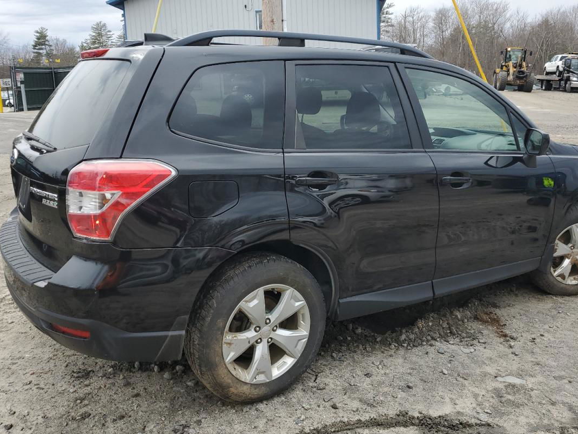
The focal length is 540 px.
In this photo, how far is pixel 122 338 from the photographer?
2.39 m

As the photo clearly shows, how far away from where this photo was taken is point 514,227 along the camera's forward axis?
3.53 metres

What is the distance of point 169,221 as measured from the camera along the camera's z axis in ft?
7.69

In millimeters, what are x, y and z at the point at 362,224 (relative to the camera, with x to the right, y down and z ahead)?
(394, 37, 2874)

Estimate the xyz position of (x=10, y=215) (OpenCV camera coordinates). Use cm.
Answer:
(-169, -1, 327)

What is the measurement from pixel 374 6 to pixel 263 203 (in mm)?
20662

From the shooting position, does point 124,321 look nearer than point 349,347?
Yes

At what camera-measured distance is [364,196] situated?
2860 mm

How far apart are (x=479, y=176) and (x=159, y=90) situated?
1994 millimetres

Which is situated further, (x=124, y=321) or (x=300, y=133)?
(x=300, y=133)

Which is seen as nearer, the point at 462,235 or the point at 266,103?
the point at 266,103

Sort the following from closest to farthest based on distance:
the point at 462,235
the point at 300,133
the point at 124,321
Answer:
1. the point at 124,321
2. the point at 300,133
3. the point at 462,235

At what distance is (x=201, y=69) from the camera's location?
2.58m

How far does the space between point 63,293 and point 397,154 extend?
6.12 ft

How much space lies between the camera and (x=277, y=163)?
8.64 feet

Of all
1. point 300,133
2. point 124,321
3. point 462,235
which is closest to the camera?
point 124,321

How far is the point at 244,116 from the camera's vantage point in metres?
2.67

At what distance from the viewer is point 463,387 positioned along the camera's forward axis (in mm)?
2883

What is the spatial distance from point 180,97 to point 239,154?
1.25ft

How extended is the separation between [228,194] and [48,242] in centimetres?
88

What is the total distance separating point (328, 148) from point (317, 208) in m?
0.35

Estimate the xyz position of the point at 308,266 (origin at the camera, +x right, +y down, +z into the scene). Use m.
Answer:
(0.10, 0.27, 2.89)

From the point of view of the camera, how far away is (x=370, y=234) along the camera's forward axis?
2923mm
